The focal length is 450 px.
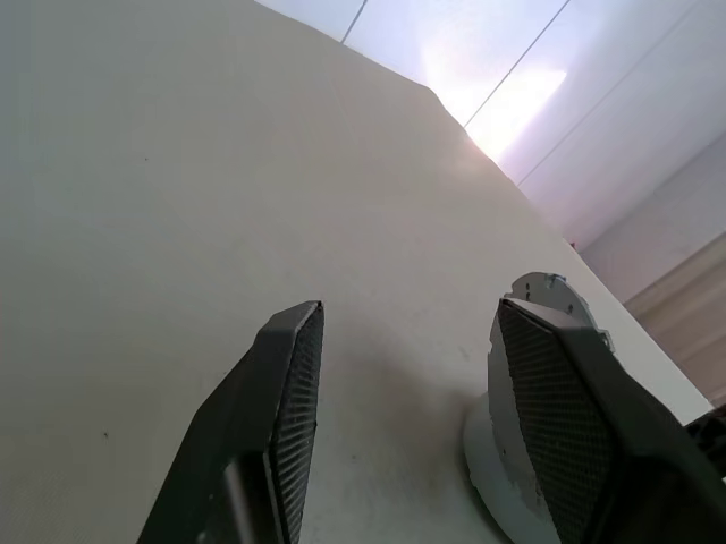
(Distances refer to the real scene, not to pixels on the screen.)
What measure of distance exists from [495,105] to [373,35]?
0.374 meters

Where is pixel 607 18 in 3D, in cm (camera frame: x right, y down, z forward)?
(51.2, -54.9, 93.6)

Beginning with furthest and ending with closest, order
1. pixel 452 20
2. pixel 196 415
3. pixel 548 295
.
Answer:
pixel 452 20
pixel 548 295
pixel 196 415

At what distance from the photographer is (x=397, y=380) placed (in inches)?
9.40

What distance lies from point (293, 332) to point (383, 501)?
134mm

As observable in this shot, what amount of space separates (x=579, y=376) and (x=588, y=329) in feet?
0.044

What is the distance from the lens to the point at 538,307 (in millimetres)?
91

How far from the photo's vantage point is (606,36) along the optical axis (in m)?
0.971

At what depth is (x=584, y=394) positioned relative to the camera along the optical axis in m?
0.066

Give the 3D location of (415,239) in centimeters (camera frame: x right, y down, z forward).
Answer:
(4.1, -2.9, 37.1)

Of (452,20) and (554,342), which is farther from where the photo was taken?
(452,20)

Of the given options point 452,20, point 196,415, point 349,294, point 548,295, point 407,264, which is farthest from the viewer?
point 452,20

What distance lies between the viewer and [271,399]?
65mm

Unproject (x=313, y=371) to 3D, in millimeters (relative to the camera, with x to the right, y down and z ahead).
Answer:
(-11, 19, 90)

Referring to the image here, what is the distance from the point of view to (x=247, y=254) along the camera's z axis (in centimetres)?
23.7

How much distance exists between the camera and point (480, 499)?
0.214m

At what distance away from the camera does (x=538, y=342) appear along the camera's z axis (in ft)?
0.270

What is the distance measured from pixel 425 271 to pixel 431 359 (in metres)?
0.093

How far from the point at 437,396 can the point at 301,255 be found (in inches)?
4.42

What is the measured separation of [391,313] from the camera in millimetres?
279

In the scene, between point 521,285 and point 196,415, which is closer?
point 196,415

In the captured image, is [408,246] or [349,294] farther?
[408,246]

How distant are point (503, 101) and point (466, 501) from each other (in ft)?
3.233
